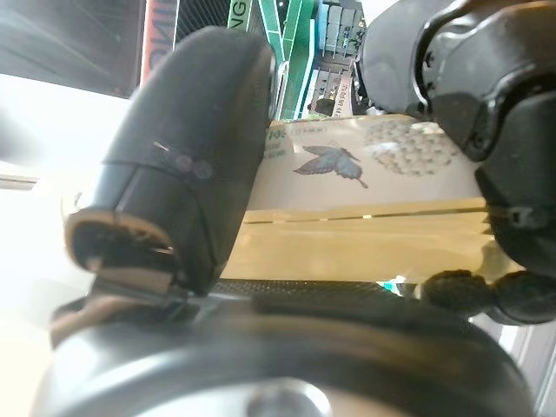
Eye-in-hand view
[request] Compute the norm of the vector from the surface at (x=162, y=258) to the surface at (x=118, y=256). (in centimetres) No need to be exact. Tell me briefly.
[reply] 1 cm
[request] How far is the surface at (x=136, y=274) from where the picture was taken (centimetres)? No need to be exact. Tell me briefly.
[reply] Looks like 5 cm.
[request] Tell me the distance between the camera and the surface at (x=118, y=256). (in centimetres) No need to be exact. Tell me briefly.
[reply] That's 5 cm.
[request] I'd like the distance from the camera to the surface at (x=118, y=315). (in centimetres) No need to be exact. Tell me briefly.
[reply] The camera is 5 cm from the surface at (x=118, y=315).
